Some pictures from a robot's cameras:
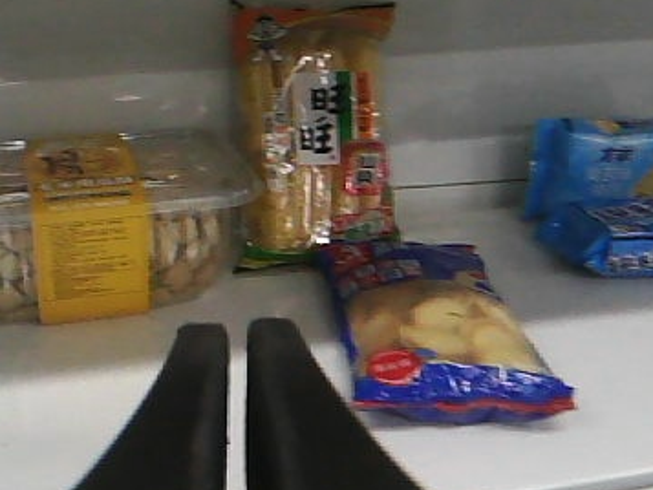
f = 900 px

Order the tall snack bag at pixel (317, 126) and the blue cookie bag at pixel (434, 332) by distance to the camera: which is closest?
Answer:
the blue cookie bag
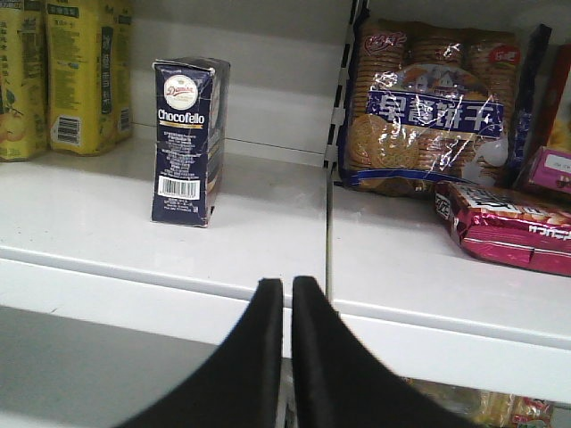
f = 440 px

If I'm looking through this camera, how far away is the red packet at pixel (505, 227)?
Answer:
323 mm
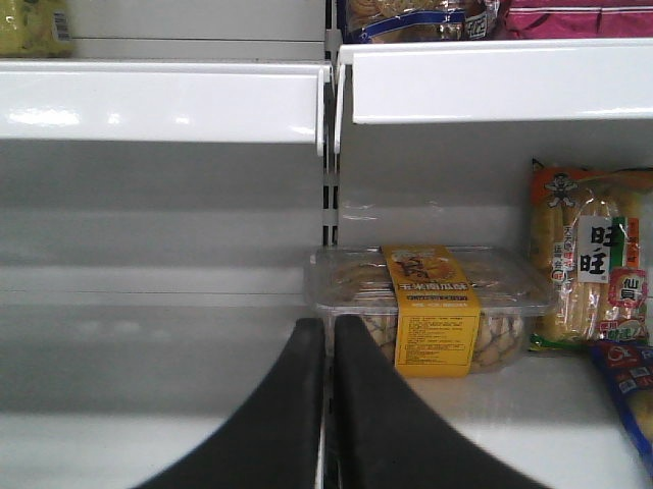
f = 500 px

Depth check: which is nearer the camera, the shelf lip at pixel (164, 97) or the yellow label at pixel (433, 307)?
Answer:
the shelf lip
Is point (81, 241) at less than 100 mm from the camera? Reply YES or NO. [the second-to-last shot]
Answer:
NO
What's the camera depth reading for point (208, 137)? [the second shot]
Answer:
322 mm
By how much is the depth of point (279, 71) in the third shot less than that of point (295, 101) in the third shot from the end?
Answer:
466 mm
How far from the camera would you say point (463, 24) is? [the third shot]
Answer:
419 mm
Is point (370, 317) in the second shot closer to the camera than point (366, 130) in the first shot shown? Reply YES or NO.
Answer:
YES
